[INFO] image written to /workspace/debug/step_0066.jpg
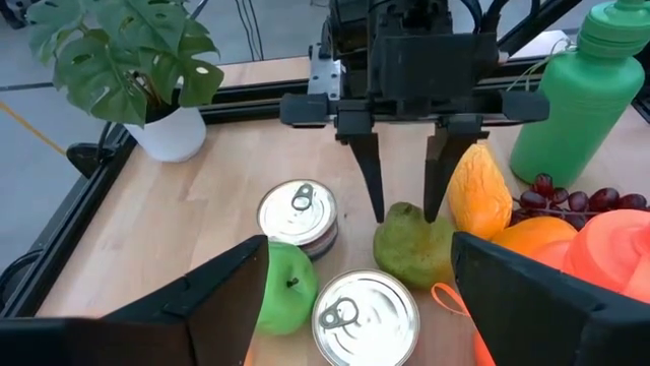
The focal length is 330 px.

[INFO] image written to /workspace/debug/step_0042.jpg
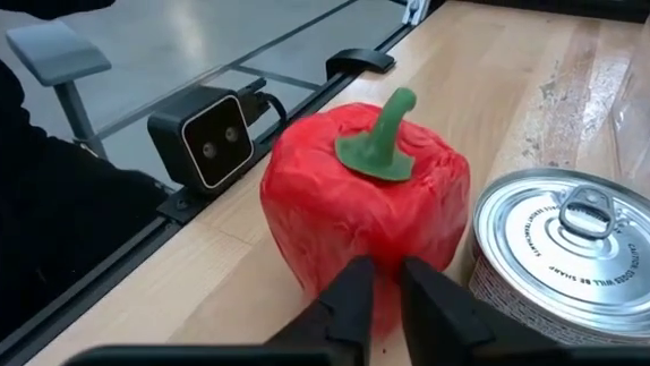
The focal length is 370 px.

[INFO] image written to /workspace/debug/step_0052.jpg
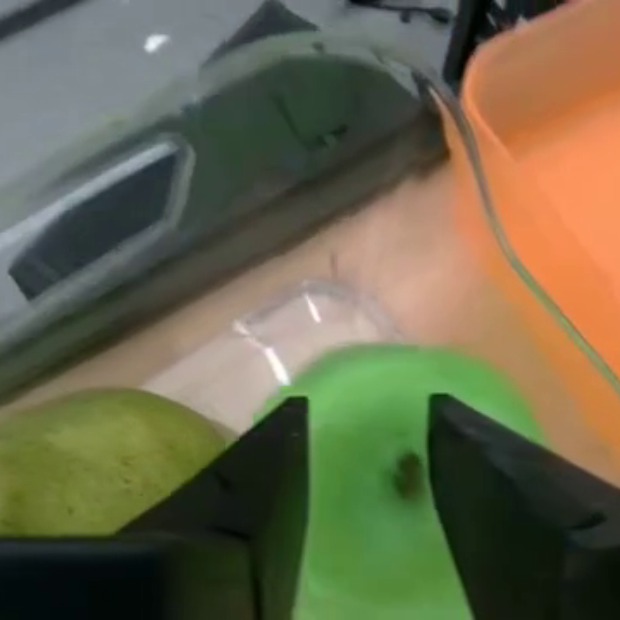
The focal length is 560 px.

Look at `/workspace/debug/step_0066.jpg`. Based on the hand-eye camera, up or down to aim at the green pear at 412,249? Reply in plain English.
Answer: In the picture, down.
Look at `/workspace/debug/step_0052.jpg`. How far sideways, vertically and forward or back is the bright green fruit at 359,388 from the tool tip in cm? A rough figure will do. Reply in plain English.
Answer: 0 cm left, 0 cm up and 1 cm forward to get there.
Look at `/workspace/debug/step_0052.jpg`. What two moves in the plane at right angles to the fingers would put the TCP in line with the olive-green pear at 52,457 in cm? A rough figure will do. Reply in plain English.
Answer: Shift it 7 cm left and 2 cm down.
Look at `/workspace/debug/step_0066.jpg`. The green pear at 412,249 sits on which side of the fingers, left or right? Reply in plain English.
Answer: Right, that's it.
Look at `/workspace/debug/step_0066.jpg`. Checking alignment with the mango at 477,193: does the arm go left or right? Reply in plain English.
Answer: My answer: right.
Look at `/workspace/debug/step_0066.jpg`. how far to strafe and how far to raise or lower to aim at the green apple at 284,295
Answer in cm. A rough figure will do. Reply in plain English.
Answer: Approximately 4 cm left and 11 cm down.
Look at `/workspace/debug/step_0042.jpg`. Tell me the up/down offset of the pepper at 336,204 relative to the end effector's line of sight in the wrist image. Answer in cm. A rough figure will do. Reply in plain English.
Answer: Around 2 cm up, I think.
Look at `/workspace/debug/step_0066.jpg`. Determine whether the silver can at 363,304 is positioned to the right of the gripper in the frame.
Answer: Yes.
